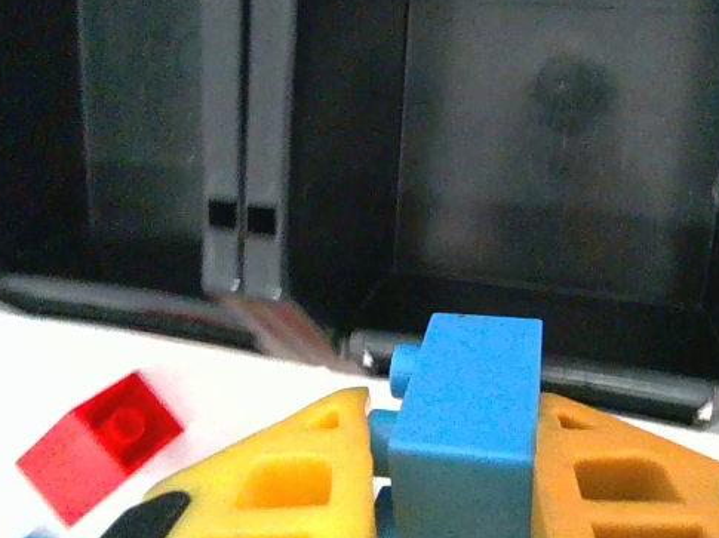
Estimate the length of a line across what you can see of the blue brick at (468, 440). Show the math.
Physical size ≈ 1.8 cm
Edges: (390, 435), (535, 445)
Size in the image = √((535 - 390)² + (445 - 435)²) = 145 px
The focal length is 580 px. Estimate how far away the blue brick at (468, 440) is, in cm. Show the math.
Distance = focal length · physical size / size in the image = 580 · 1.8 / 145 = 7.2 cm
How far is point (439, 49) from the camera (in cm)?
18.0
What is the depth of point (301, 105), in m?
0.12
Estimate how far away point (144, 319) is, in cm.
18.2
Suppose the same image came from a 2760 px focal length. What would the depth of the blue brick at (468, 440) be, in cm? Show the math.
Distance = focal length · physical size / size in the image = 2760 · 1.8 / 145 = 34.3 cm
